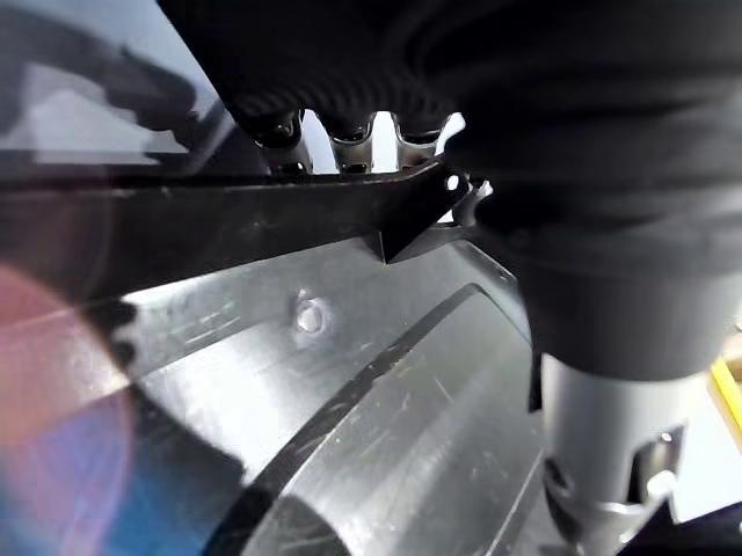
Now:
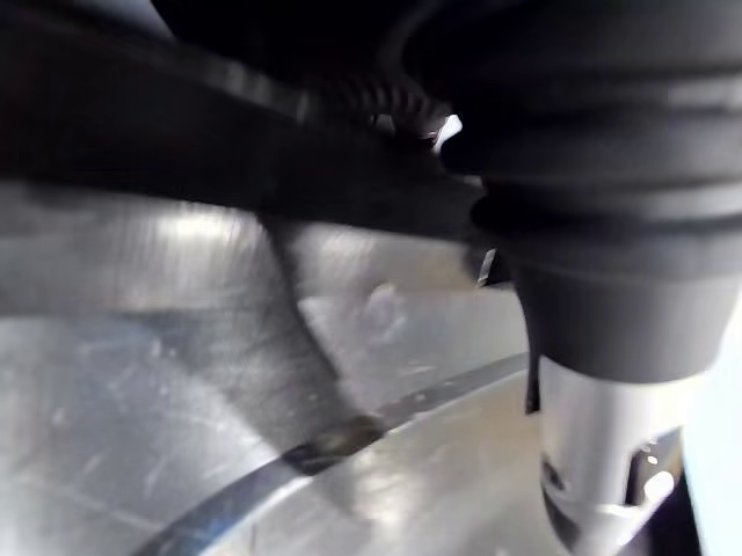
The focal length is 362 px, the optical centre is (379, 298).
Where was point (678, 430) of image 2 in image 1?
on the gripper
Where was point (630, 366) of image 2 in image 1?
on the gripper
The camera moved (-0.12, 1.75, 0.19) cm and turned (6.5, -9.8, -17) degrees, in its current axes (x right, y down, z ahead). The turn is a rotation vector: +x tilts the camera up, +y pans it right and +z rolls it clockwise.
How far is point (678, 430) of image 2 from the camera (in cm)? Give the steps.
Match in image 1: it moves with the camera, so can't triangulate
Estimated depth ~ 6.1 cm
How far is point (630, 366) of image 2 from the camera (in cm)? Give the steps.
Match in image 1: it moves with the camera, so can't triangulate
Estimated depth ~ 5.8 cm
